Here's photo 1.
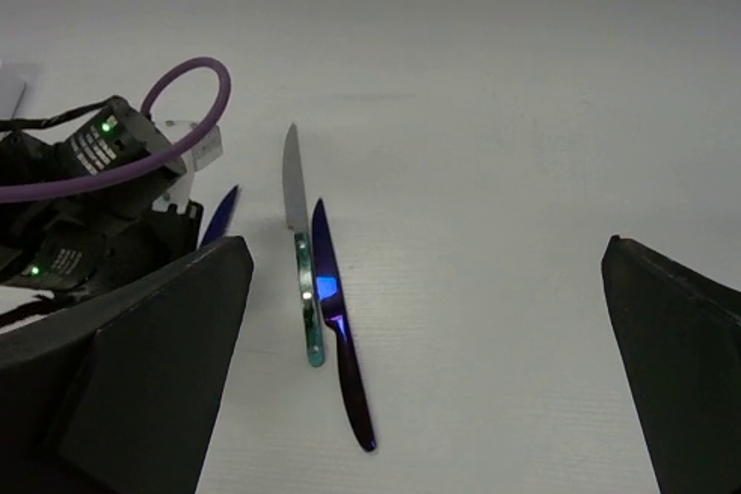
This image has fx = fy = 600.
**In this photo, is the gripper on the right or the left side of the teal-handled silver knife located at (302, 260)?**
right

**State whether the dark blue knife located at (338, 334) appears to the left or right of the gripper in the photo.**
left

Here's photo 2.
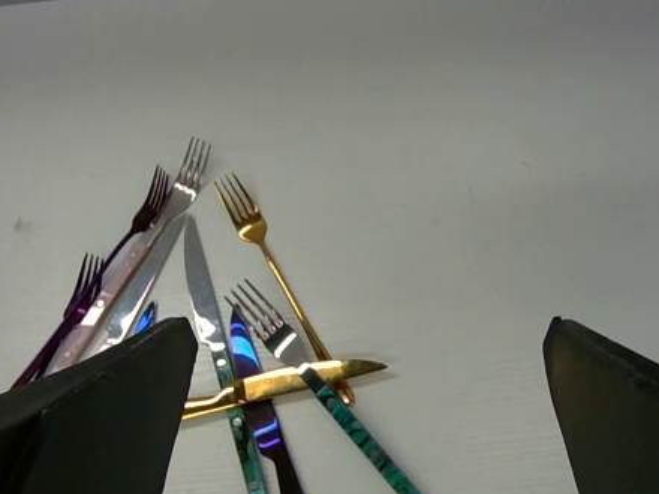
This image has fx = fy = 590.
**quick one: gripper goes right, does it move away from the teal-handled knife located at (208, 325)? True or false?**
true

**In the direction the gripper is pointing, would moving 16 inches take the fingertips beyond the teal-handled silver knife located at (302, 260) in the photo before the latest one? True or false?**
true

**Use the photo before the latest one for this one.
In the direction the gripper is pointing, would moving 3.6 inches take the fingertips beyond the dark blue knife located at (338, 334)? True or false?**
false

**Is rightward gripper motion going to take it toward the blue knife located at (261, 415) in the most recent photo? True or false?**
false

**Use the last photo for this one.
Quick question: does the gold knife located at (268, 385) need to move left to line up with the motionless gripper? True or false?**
false

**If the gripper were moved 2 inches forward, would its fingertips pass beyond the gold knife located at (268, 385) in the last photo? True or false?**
false

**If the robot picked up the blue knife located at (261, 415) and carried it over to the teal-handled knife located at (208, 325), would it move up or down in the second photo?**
up

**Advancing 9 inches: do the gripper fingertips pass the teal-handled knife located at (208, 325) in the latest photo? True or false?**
true

